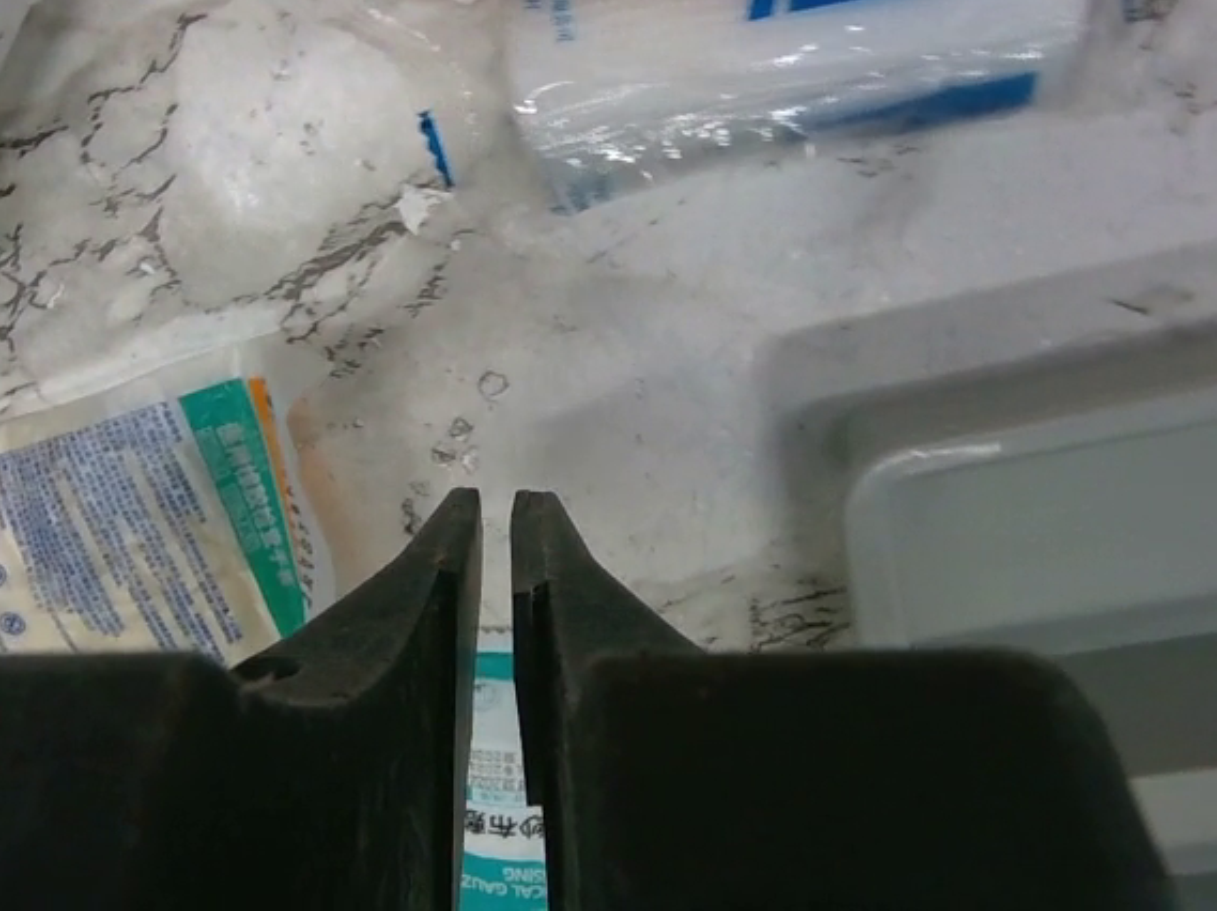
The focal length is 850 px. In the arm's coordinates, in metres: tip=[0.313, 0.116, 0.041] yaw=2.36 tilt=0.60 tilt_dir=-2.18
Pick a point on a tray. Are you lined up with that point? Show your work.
Tray: pixel (1046, 505)
Spot straight below the gripper: (514, 457)
Error right in the image ≈ 0.107 m
Error up in the image ≈ -0.007 m
Image right, in the arm's axes = (cos(yaw), sin(yaw)) = (cos(2.36), sin(2.36)) = (-0.710, 0.704)
Image up, in the arm's axes = (-sin(yaw), cos(yaw)) = (-0.704, -0.710)
Move = error right × image right + error up × image up = 0.107 × (-0.710, 0.704) + (-0.007) × (-0.704, -0.710) = (-0.071, 0.080) m
Goal = tip + move = (0.313, 0.116) + (-0.071, 0.080) = (0.242, 0.196) m
Length of the move = √((-0.071)² + 0.080²) = 0.107 m
Lined up (within 0.02 m)? 0.107 ≥ 0.02, so no
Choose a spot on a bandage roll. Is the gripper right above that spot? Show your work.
Bandage roll: pixel (811, 3)
Spot straight below the gripper: (514, 457)
Error right in the image ≈ 0.046 m
Error up in the image ≈ 0.080 m
Image right, in the arm's axes = (cos(yaw), sin(yaw)) = (cos(2.36), sin(2.36)) = (-0.710, 0.704)
Image up, in the arm's axes = (-sin(yaw), cos(yaw)) = (-0.704, -0.710)
Move = error right × image right + error up × image up = 0.046 × (-0.710, 0.704) + 0.080 × (-0.704, -0.710) = (-0.089, -0.024) m
Goal = tip + move = (0.313, 0.116) + (-0.089, -0.024) = (0.224, 0.092) m
Length of the move = √((-0.089)² + (-0.024)²) = 0.092 m
Lined up (within 0.02 m)? 0.092 ≥ 0.02, so no
